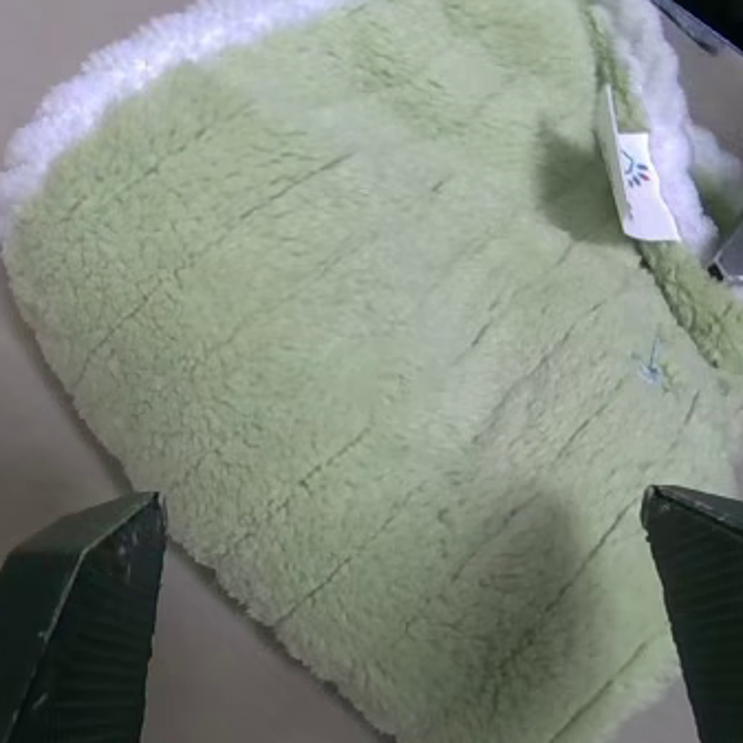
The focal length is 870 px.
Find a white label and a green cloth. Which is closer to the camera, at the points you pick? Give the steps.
White label: at (636, 179), depth: about 16.2 cm
Green cloth: at (331, 281), depth: about 13.1 cm
Depths: 13.1 < 16.2
Closer to the camera: green cloth
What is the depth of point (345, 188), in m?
0.14
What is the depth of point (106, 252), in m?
0.13
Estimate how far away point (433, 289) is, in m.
0.14
